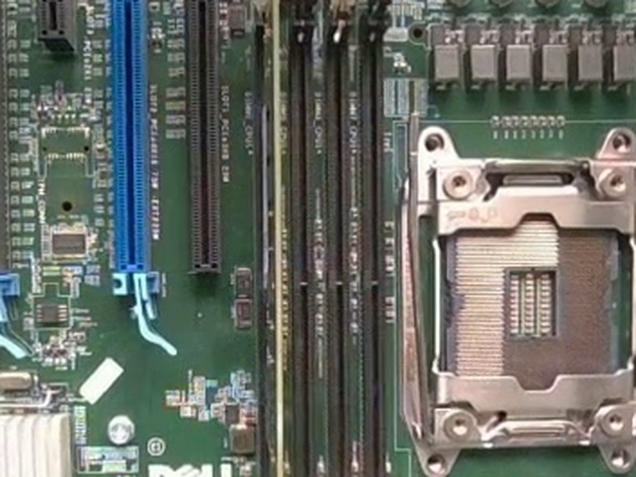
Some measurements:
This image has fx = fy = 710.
Measured point to point, the spot at pixel (499, 405) and the matt green motherboard at pixel (87, 405) are 121 millimeters apart.
Taking depth into account, the square silver processor socket at pixel (534, 297) and the spot at pixel (56, 468) are 147 millimeters apart.
The camera sees the matt green motherboard at pixel (87, 405) at a depth of 199 millimeters.
From where the picture was taken, the square silver processor socket at pixel (534, 297) is about 216 millimeters away.
